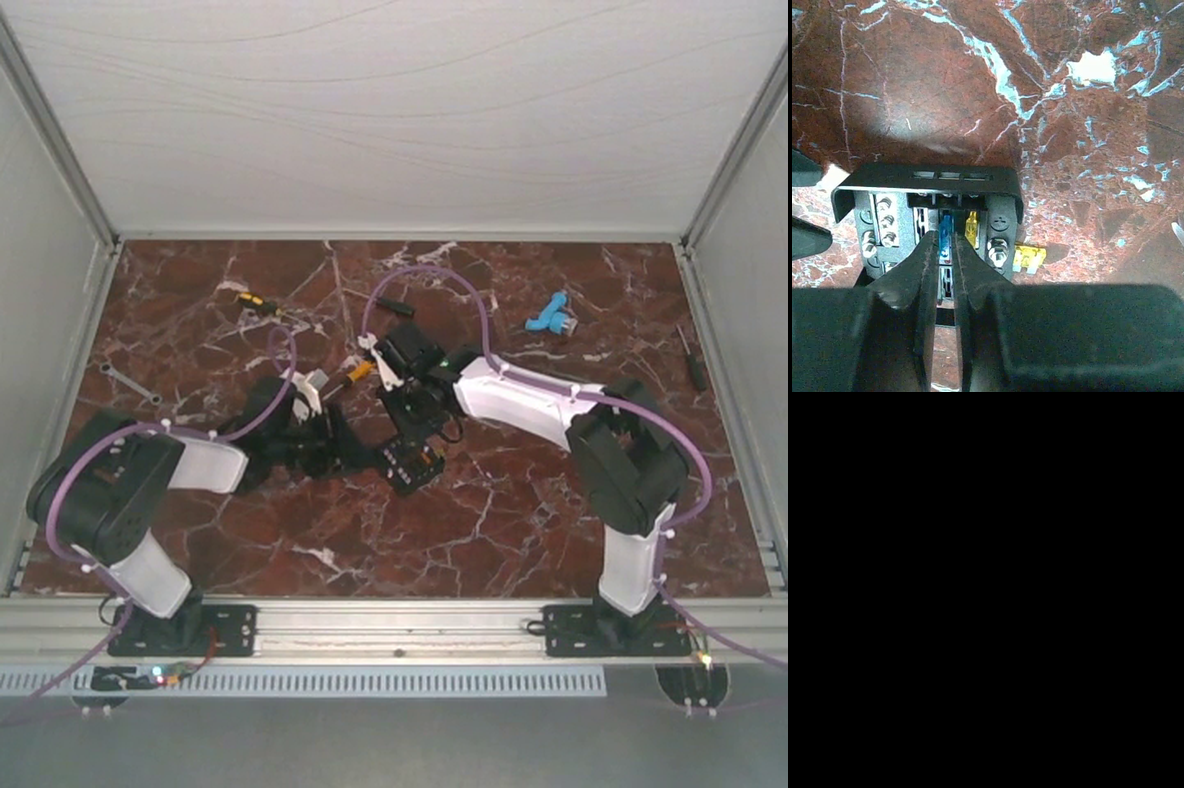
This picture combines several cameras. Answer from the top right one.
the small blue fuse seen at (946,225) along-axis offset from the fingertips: 0.7 cm
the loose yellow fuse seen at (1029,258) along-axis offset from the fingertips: 1.1 cm
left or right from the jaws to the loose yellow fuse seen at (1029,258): right
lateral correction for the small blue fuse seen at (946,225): right by 0.5 cm
